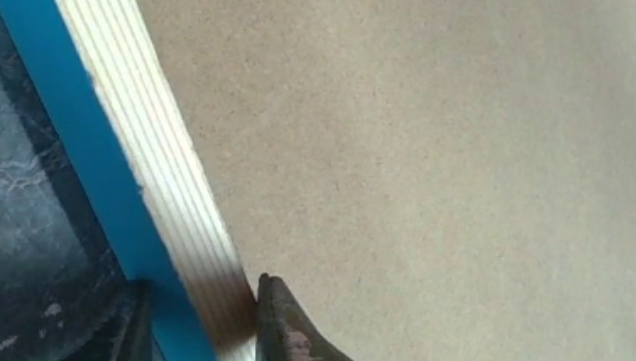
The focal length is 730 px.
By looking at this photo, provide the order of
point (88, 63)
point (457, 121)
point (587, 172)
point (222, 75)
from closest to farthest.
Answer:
point (88, 63), point (222, 75), point (457, 121), point (587, 172)

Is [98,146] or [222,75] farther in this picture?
[222,75]

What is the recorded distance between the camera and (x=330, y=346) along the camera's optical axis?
0.105 meters

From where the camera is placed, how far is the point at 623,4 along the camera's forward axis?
30.3cm

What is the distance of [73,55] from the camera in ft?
0.397

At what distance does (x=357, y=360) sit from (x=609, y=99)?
16.5 cm

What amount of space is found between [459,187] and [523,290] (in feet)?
0.177

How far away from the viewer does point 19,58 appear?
128 mm

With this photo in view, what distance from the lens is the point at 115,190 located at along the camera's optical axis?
0.436 feet

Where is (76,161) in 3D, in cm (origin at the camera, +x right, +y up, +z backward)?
(-4.6, 0.4, -13.5)

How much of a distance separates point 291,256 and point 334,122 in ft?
0.115

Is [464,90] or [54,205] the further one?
[464,90]

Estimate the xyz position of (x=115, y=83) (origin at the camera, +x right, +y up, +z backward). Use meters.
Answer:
(-0.035, 0.017, -0.124)

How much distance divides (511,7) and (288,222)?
0.115 metres

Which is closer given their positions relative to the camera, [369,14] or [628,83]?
[369,14]

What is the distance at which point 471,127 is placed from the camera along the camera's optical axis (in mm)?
228

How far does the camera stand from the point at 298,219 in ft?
0.577

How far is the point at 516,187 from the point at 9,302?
17.3cm

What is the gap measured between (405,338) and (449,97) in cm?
7.0

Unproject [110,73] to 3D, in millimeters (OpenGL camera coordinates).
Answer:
(-36, 19, -124)

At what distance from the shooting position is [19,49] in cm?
12.7

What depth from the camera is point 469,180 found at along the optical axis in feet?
0.750

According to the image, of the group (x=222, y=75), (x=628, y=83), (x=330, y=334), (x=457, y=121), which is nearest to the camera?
(x=222, y=75)
